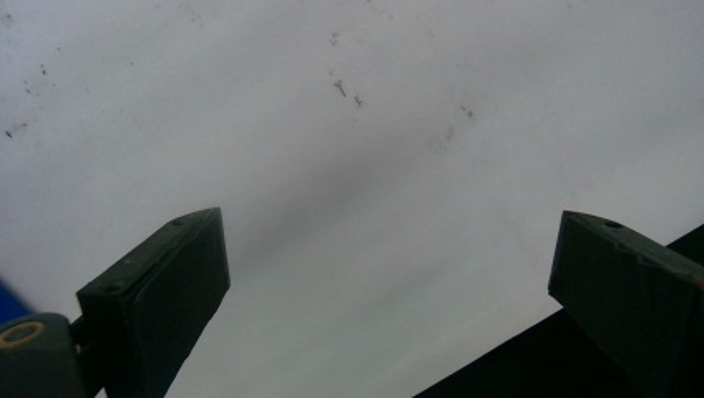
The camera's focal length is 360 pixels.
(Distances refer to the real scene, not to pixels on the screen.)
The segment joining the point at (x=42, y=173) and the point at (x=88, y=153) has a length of 2cm.
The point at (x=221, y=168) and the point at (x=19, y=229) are 10cm apart.
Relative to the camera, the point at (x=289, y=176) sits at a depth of 17cm.
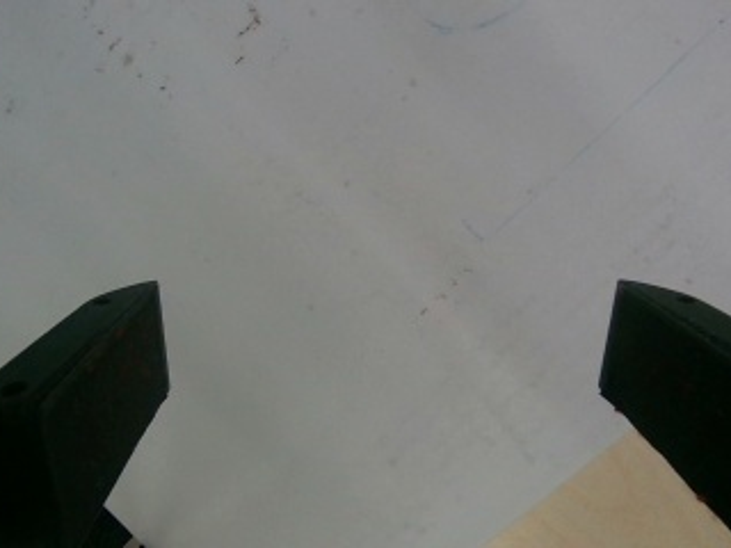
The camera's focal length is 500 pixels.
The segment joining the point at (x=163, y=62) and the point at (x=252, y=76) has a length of 5cm.
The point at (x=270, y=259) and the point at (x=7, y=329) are 15cm apart.
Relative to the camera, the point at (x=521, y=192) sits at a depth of 24cm.
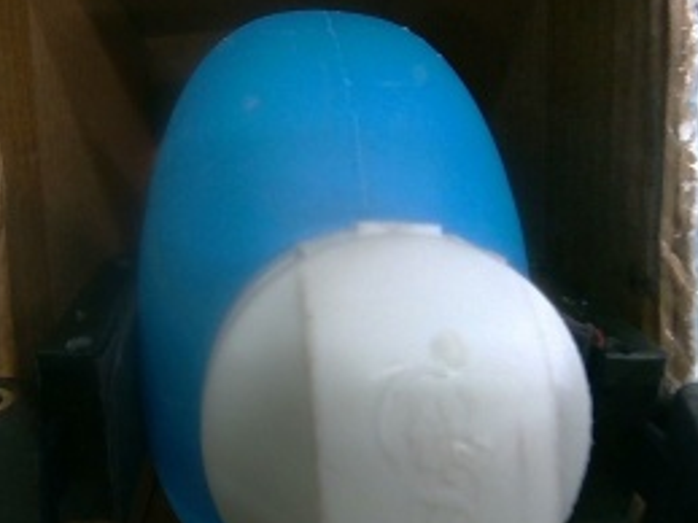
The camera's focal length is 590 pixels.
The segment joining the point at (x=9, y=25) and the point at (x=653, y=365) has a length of 10cm.
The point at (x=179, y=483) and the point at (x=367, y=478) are 3cm apart.
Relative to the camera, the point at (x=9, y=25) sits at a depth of 8cm.
